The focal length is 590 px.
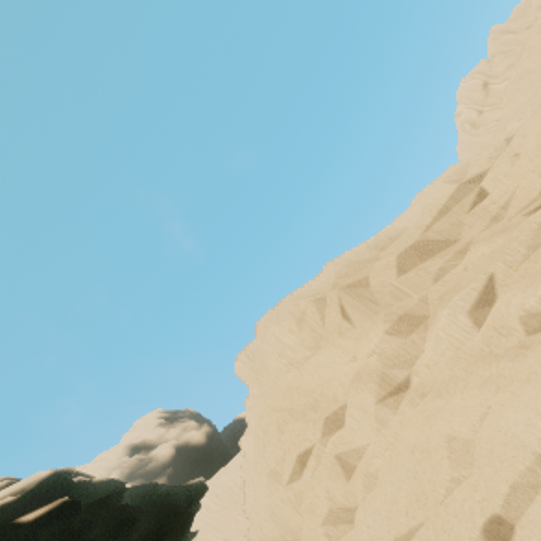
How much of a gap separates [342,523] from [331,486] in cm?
28

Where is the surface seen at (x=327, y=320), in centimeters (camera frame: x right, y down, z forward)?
(51, 44, 494)

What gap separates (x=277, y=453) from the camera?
4919 mm

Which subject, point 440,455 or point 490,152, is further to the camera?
point 490,152

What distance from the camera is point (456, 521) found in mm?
2733

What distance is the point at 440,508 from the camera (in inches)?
113

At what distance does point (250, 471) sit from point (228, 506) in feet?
222

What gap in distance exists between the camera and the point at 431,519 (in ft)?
9.54

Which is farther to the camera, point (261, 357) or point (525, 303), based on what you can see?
point (261, 357)

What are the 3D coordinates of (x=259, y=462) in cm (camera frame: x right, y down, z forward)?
(-7, 171, 517)

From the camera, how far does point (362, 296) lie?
15.4 feet

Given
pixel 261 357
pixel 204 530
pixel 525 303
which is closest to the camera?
pixel 525 303

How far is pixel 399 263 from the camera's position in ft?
15.1

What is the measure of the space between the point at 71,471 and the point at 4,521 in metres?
1.77

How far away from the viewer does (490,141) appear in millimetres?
49201

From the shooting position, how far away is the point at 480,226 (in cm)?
440

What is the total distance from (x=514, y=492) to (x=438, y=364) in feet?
4.17

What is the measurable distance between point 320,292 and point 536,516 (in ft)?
9.44

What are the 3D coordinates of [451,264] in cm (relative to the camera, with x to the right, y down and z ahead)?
(135, -3, 422)

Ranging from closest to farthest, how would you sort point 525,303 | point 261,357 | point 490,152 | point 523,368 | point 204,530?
point 523,368, point 525,303, point 490,152, point 261,357, point 204,530

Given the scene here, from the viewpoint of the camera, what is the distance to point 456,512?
276 cm

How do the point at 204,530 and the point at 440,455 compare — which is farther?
the point at 204,530

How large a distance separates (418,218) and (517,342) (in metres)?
1.91
